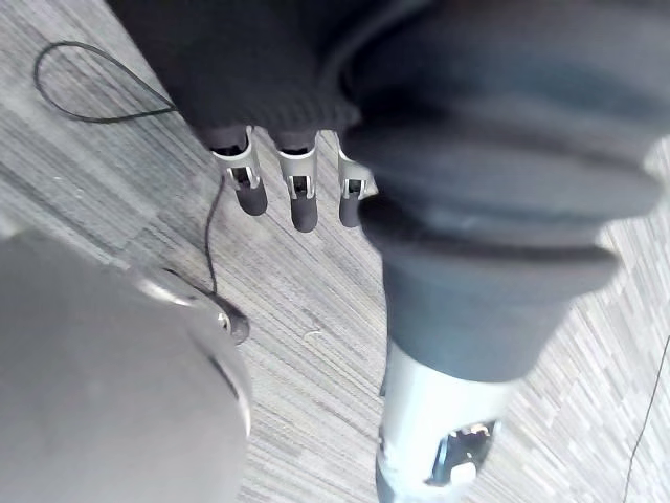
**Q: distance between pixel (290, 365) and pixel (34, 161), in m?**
0.476 metres.

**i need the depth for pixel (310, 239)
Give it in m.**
0.568 metres.

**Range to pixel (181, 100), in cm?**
8.0 centimetres.

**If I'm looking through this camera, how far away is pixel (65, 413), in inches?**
5.1 inches.

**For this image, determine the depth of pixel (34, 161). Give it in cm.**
39.1 centimetres.

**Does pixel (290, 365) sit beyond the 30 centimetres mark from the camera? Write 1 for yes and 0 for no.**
1

